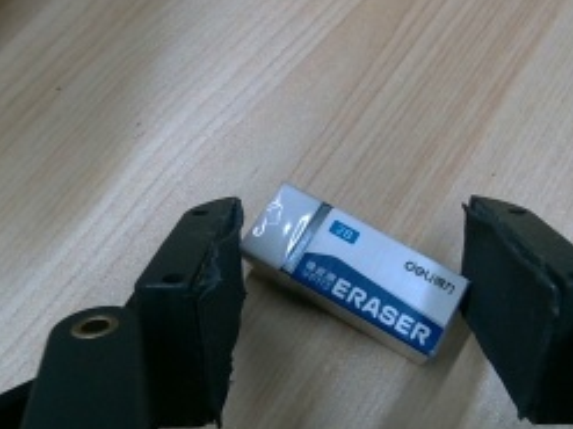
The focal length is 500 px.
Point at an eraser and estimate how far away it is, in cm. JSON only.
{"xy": [386, 288], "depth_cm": 9.5}
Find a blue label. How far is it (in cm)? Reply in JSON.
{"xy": [325, 274], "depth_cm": 9.7}
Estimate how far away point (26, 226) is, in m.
0.112
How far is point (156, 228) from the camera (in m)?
0.112
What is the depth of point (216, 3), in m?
0.133
